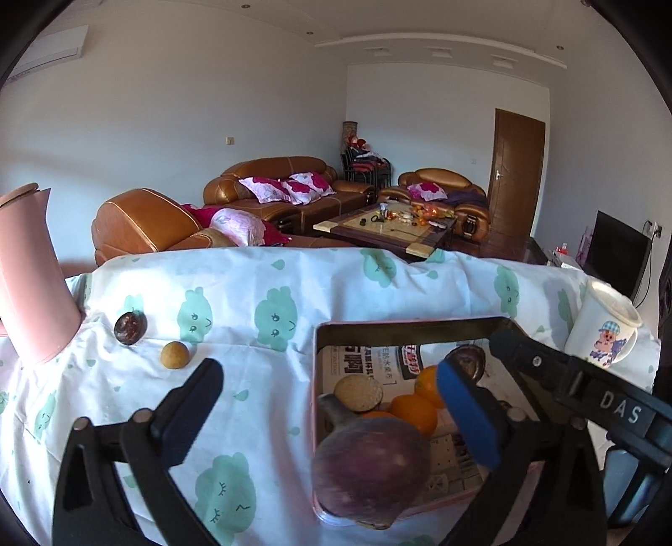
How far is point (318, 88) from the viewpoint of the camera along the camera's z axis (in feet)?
10.329

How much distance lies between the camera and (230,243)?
1.095 metres

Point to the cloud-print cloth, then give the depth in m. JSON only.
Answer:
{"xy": [261, 285], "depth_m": 0.264}

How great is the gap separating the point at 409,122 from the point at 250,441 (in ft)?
15.216

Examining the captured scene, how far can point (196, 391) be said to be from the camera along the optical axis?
0.266 ft

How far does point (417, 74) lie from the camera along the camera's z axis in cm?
301.9

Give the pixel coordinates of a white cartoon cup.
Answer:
[605, 324]

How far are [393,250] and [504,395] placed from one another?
4.346 ft

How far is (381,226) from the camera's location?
172.0 cm

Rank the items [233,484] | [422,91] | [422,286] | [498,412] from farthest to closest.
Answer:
[422,91] > [422,286] > [233,484] > [498,412]

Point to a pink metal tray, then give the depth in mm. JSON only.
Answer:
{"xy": [402, 324], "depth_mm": 213}

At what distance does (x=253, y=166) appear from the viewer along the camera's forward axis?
2.480 metres

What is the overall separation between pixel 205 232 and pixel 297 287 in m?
0.964

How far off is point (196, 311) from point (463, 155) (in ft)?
14.511

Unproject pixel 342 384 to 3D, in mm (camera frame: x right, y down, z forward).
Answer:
(10, 68, 173)

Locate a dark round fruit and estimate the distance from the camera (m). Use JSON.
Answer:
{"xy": [468, 360], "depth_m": 0.190}

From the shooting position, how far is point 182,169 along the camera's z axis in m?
2.000

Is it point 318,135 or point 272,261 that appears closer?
point 272,261

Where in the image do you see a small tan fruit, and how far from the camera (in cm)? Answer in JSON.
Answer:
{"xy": [174, 355], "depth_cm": 20.3}

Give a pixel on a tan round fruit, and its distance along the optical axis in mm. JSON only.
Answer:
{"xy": [358, 392], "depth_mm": 165}

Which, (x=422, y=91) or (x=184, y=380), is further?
(x=422, y=91)

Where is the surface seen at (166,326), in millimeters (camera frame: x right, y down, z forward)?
(-185, 44, 249)

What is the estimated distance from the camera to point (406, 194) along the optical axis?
10.616ft
